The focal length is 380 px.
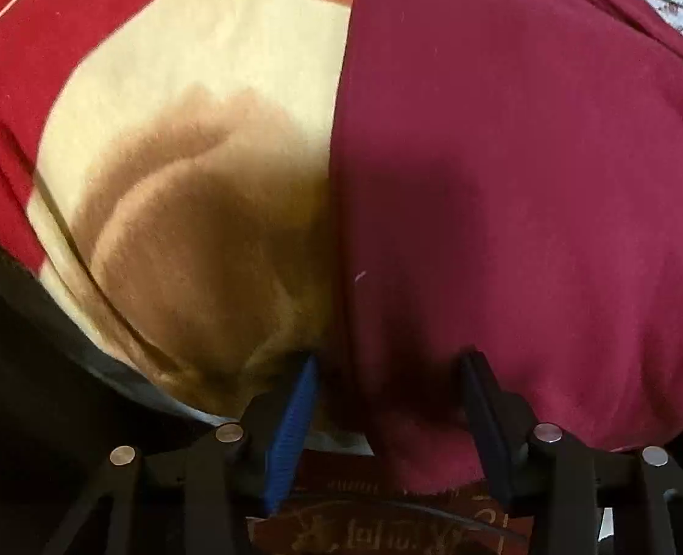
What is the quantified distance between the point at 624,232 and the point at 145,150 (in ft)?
0.58

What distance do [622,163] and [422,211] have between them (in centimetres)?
9.9

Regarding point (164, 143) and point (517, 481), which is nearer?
point (517, 481)

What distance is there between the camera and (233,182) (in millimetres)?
108

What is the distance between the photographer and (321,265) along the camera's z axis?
0.375 feet

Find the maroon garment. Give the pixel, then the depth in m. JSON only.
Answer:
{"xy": [543, 149], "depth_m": 0.116}

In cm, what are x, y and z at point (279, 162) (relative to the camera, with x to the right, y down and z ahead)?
(-1.9, -3.5, 11.1)

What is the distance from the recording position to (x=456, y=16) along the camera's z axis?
121 millimetres

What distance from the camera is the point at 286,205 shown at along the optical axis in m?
0.11

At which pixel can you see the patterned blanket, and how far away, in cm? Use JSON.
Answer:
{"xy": [159, 113], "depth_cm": 10.3}

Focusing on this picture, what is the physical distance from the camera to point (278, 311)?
0.12 m

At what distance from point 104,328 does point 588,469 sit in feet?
0.47

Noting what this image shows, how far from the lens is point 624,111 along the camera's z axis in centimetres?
12.5

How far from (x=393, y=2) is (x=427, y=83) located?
0.154ft

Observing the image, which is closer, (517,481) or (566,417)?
(517,481)

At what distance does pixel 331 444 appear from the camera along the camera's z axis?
0.13m

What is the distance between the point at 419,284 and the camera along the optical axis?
0.11m

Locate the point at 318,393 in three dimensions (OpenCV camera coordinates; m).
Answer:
(-0.009, 0.040, 0.125)
